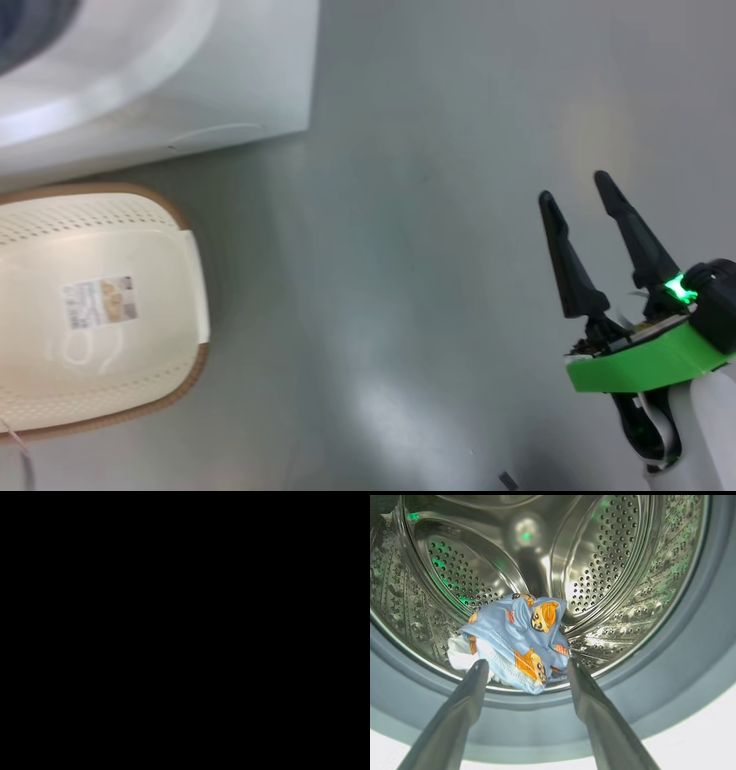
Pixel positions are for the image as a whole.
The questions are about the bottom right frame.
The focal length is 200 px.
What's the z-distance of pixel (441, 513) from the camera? 354 mm
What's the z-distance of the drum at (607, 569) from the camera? 450 mm
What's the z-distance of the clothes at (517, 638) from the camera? 222 mm
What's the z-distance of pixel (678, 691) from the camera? 147 mm
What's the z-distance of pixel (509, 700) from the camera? 211 mm
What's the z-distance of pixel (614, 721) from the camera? 70 mm
